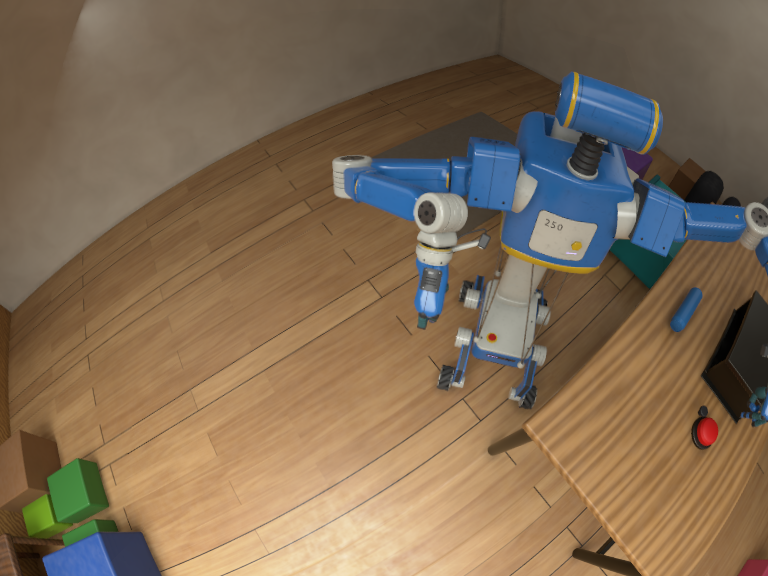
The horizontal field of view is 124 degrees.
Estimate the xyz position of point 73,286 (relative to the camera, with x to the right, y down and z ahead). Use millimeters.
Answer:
(-2645, -13, 2217)

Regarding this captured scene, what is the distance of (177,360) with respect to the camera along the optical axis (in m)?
1.826

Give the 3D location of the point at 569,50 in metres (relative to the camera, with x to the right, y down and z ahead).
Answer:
(1.954, -2.501, 2.802)

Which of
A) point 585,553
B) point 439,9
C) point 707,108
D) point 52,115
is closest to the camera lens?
point 585,553

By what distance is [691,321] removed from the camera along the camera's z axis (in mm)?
944

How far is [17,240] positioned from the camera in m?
1.874

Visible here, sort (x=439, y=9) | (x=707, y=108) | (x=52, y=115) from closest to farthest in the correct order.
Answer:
(x=52, y=115)
(x=707, y=108)
(x=439, y=9)

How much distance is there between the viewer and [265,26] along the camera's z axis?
2.147 m

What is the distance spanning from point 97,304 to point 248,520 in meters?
1.965

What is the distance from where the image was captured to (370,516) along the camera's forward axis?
1365mm

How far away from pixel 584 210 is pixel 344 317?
4.594 ft

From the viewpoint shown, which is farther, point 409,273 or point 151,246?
point 151,246

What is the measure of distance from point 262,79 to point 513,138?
214.5 centimetres

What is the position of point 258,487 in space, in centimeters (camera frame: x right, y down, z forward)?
(-60.3, 95.8, 145.0)

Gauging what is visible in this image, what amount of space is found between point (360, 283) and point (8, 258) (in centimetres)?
321.7

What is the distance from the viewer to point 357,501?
4.610 ft

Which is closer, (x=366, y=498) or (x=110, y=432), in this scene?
(x=366, y=498)

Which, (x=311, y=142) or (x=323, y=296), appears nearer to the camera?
(x=323, y=296)

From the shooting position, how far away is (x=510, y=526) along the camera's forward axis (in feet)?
4.199

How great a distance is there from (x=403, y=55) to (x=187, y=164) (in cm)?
232.6

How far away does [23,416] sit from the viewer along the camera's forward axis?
5.290 feet

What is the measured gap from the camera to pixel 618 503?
699 millimetres

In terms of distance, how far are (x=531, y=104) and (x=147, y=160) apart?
3529 millimetres
